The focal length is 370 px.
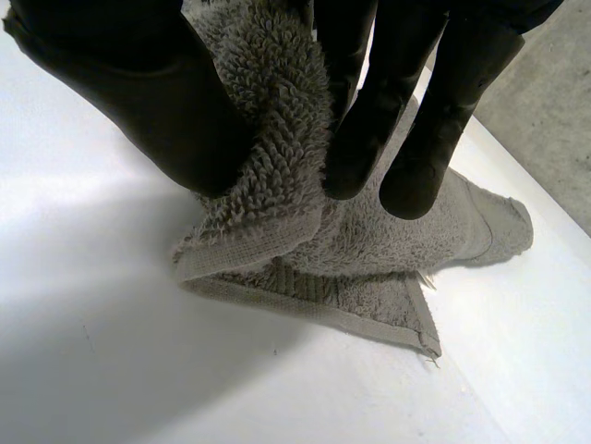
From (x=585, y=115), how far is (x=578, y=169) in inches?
3.31

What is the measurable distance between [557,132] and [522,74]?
11.5 centimetres

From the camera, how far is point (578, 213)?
580mm

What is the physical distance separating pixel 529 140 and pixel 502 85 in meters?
0.107

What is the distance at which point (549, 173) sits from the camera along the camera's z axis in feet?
1.974

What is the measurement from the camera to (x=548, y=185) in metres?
0.604

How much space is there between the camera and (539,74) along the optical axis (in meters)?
0.595

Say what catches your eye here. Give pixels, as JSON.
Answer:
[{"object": "towel", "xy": [278, 139]}]

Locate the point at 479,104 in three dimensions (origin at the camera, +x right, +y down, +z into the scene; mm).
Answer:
(344, -209, 664)

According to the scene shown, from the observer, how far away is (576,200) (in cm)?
58.0

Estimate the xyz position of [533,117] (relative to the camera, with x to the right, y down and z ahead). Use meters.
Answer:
(0.407, -0.172, 0.608)

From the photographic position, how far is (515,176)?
56.5 cm

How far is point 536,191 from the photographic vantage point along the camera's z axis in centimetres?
57.4

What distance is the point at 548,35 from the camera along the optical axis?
0.581 meters

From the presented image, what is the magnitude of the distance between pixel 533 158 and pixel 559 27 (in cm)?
20.5
